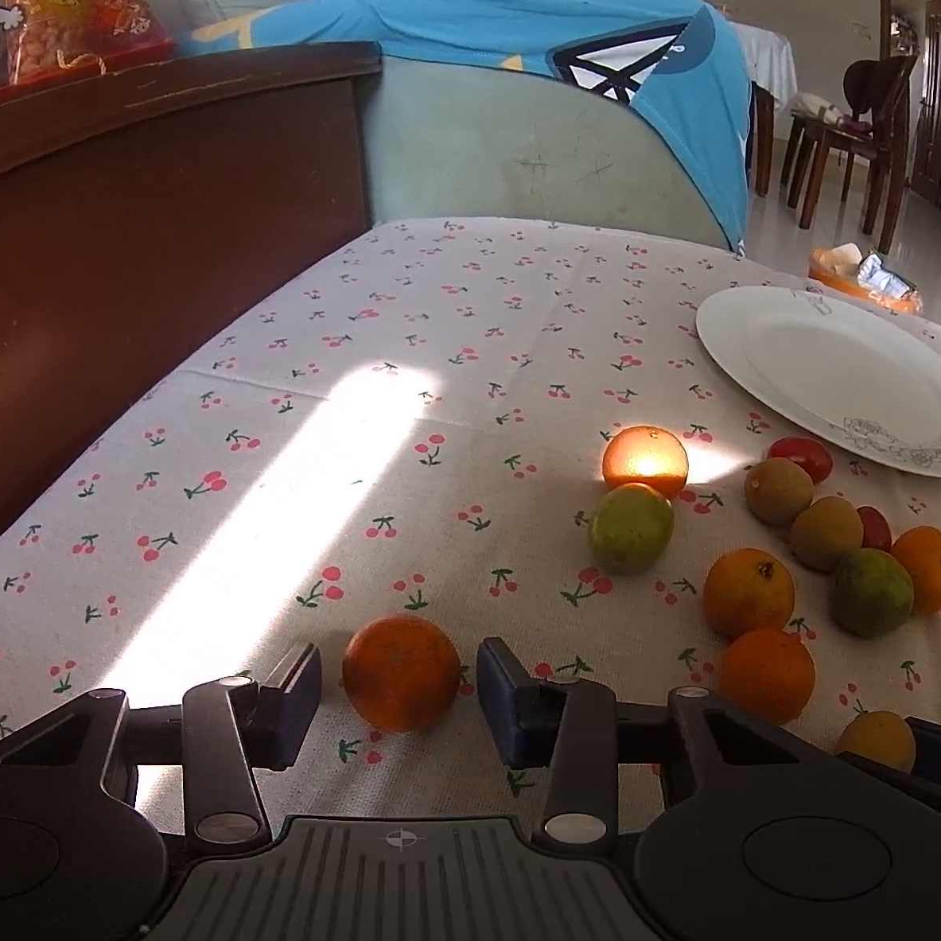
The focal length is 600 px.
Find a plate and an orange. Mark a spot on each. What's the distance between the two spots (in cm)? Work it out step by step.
Plate: pixel (855, 379), depth: about 27.3 cm
Orange: pixel (400, 670), depth: about 14.8 cm
Offset across the image: about 29.3 cm
Depth offset = 27.3 - 14.8 = 12.5 cm
Straight-line distance = sqrt(offset across the image^2 + depth offset^2) = sqrt(29.3^2 + 12.5^2) = 31.9 cm
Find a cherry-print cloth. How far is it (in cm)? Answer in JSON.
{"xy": [391, 437], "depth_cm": 25.1}
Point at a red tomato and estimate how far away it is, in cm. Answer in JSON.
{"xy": [810, 455], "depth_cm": 21.2}
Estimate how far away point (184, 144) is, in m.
0.269
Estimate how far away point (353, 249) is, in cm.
42.8
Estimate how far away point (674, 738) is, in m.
0.083
